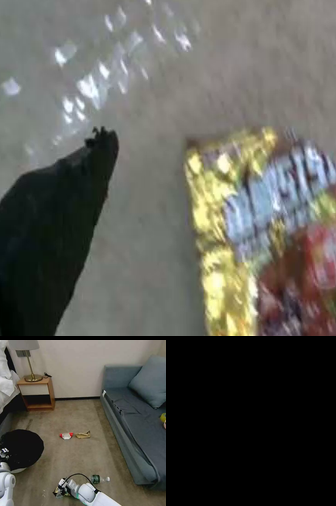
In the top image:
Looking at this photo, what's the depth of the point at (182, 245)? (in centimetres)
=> 17.2 centimetres
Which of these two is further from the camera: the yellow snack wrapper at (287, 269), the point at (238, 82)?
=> the point at (238, 82)
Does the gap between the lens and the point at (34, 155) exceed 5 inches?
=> yes
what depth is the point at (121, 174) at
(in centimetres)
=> 18.8 centimetres
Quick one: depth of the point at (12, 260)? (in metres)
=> 0.079 metres
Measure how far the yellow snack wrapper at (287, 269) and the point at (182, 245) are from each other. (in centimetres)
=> 4.8 centimetres
